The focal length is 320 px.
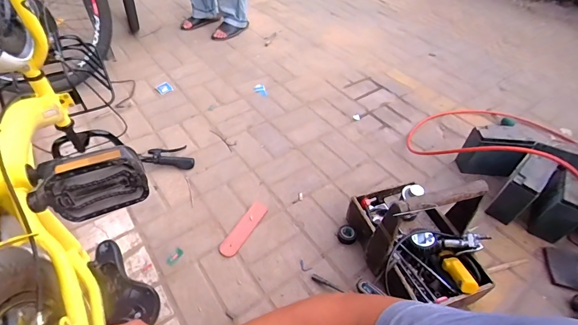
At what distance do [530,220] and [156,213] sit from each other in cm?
111.6

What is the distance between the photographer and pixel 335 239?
947 mm

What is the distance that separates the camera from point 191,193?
40.96 inches

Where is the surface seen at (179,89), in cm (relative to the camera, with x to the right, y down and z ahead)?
(-47.9, -31.8, 140.6)

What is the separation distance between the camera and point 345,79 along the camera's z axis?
147.1cm

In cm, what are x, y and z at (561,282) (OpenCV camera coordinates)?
(73.6, 32.3, 86.7)

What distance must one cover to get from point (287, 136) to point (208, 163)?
1.022 feet

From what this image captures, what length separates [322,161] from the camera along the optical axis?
1138mm

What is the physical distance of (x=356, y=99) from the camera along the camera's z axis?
138.5cm

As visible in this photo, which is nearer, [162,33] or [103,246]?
[103,246]

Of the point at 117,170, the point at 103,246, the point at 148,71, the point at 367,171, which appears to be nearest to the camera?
the point at 117,170

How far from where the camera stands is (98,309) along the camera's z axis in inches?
18.85

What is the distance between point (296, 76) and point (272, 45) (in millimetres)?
297

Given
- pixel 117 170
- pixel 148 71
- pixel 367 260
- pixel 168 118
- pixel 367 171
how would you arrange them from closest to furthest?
pixel 117 170 → pixel 367 260 → pixel 367 171 → pixel 168 118 → pixel 148 71

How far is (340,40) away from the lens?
1.734 m

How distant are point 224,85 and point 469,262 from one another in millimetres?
1144

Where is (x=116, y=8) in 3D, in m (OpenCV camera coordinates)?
(-0.990, -0.882, 1.843)

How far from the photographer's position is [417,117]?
4.411 feet

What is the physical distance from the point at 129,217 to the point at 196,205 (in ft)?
0.646

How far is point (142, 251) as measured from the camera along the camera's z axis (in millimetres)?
893

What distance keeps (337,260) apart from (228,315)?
1.065 ft

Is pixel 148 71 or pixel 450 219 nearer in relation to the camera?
pixel 450 219
